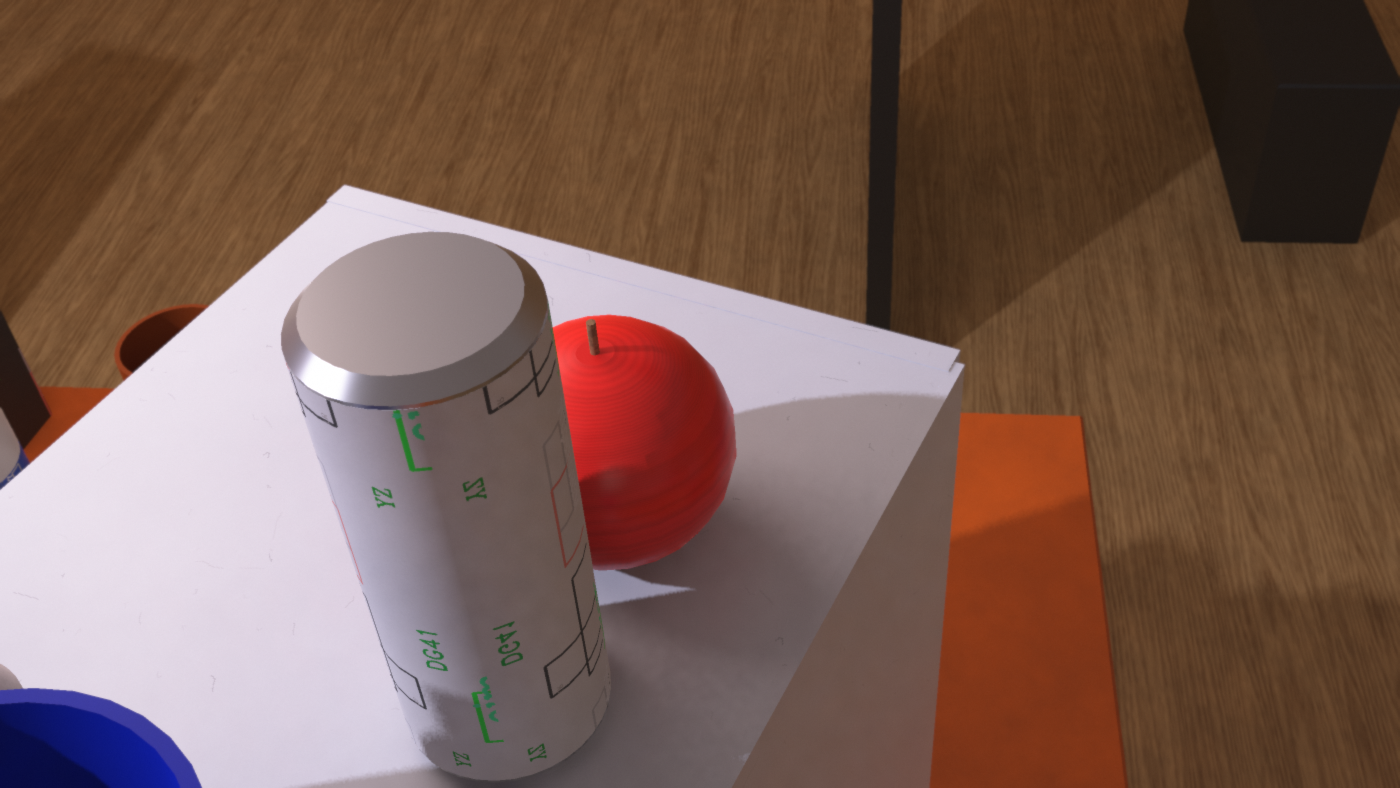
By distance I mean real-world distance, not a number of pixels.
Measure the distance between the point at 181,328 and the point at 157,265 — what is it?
1.646 m

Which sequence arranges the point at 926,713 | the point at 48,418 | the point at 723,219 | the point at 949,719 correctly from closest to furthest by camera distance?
the point at 926,713 < the point at 949,719 < the point at 48,418 < the point at 723,219

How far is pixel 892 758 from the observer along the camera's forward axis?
534 mm

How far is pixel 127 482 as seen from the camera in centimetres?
44.8

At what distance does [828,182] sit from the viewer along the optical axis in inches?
98.93

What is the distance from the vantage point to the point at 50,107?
9.377 ft

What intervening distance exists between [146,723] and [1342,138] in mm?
2236

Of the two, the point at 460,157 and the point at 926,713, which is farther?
the point at 460,157

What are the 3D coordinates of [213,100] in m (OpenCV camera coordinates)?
(-0.945, -0.570, 2.840)

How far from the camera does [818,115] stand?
267.1 cm

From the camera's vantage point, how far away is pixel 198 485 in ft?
1.459

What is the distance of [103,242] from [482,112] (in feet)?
2.337

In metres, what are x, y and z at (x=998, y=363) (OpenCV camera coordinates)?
(0.438, -0.045, 2.147)

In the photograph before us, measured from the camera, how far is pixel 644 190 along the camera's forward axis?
8.294 feet

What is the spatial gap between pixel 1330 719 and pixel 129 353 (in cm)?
137.8

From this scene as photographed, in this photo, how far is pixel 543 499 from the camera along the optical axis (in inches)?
12.02

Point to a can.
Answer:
(457, 495)

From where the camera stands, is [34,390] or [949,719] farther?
[34,390]
